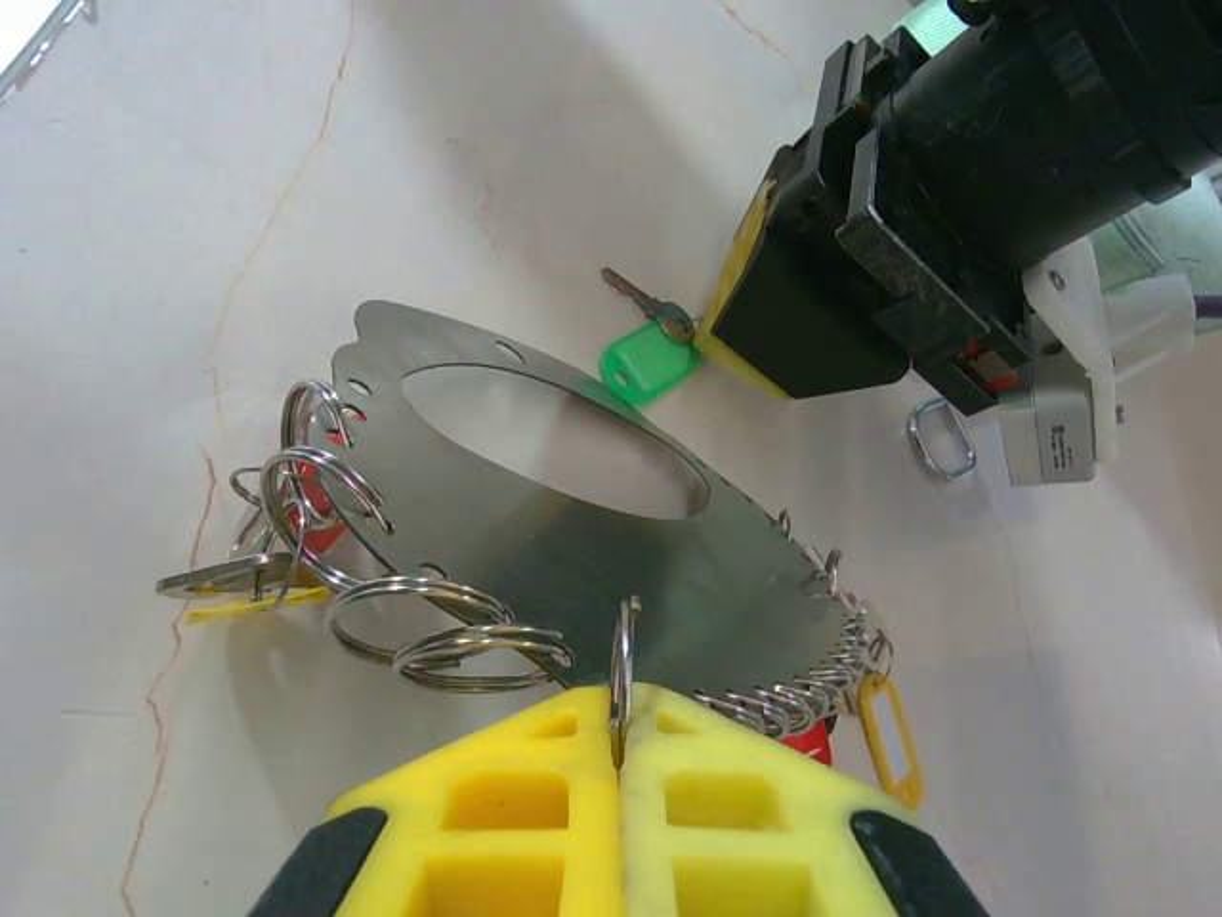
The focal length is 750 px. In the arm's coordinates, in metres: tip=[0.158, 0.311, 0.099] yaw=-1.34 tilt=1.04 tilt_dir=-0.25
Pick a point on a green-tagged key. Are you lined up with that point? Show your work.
Green-tagged key: pixel (650, 360)
Going straight down, the gripper lands at: (356, 742)
Gap right in the picture ≈ 0.080 m
Gap up in the picture ≈ 0.120 m
Picture right, in the arm's axes = (cos(yaw), sin(yaw)) = (cos(-1.34), sin(-1.34)) = (0.229, -0.973)
Picture up, in the arm's axes = (-sin(yaw), cos(yaw)) = (0.973, 0.229)
Move = gap right × picture right + gap up × picture up = 0.080 × (0.229, -0.973) + 0.120 × (0.973, 0.229) = (0.135, -0.050) m
Target = tip + move = (0.158, 0.311) + (0.135, -0.050) = (0.293, 0.261) m
Length of the move = √(0.135² + (-0.050)²) = 0.144 m
Lined up (within 0.02 m)? 0.144 ≥ 0.02, so no
